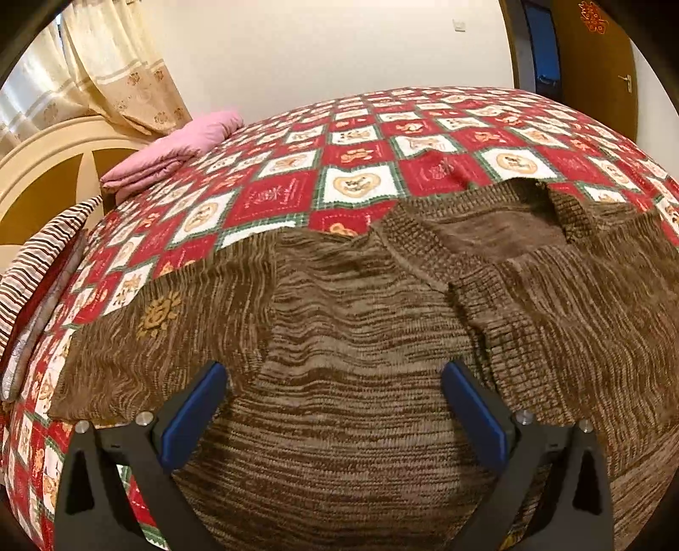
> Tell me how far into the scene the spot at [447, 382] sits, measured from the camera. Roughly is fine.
99mm
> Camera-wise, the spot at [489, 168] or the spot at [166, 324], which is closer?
the spot at [166, 324]
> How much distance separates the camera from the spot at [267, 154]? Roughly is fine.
421mm
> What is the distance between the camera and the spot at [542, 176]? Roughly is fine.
185mm
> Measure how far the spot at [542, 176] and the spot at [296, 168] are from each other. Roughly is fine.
298mm
